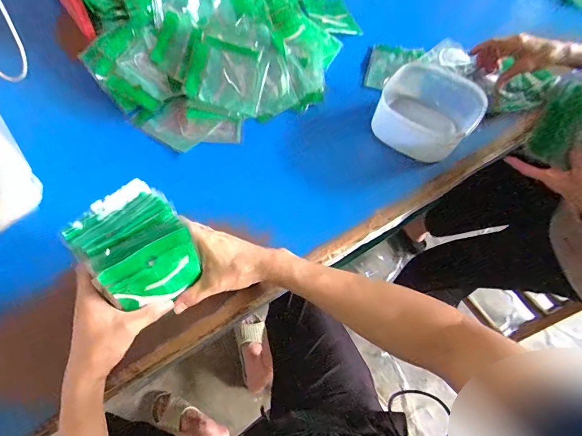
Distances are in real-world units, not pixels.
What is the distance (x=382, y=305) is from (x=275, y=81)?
0.461 metres

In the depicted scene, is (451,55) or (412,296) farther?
(451,55)

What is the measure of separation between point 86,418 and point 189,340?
14.3 centimetres

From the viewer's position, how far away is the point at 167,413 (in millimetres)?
965

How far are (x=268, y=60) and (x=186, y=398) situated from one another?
947 mm

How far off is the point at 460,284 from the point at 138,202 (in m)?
0.914

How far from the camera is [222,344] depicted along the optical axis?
1.064 m

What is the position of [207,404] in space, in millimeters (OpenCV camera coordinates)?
(-262, 584, 999)

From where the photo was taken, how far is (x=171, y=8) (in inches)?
25.93

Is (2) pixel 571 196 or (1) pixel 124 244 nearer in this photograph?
(1) pixel 124 244

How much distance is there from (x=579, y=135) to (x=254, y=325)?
872 mm

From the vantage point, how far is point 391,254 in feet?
4.479

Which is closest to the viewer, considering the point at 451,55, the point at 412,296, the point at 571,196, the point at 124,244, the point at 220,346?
the point at 124,244

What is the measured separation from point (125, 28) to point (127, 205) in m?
0.434

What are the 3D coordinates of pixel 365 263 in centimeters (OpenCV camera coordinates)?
(27.6, 17.8, 132.6)

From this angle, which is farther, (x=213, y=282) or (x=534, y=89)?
(x=534, y=89)

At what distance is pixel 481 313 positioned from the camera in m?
1.070

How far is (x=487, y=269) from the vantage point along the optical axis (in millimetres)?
906

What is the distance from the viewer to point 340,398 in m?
0.563

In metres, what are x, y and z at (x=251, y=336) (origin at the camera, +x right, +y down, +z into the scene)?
(-0.127, 0.380, 1.052)

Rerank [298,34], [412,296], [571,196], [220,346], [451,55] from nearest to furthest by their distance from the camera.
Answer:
[412,296]
[571,196]
[298,34]
[451,55]
[220,346]

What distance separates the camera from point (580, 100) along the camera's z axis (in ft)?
2.049

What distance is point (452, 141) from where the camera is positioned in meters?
0.584
